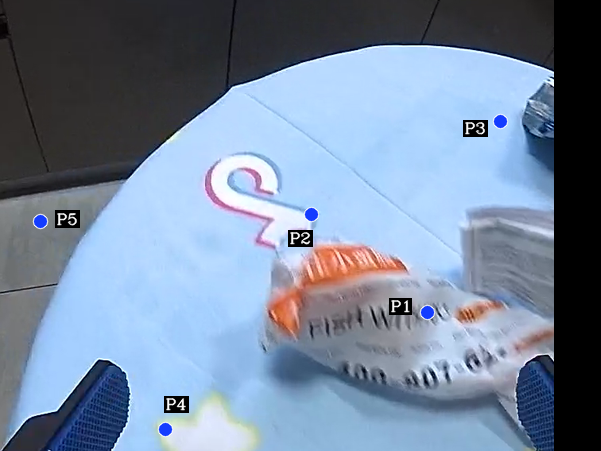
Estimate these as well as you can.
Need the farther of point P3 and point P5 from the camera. point P5
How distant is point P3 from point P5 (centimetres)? 82.4
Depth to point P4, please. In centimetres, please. 16.5
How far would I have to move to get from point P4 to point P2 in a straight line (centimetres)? 11.6
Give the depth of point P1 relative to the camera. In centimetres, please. 17.7
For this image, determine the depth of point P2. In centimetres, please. 22.8
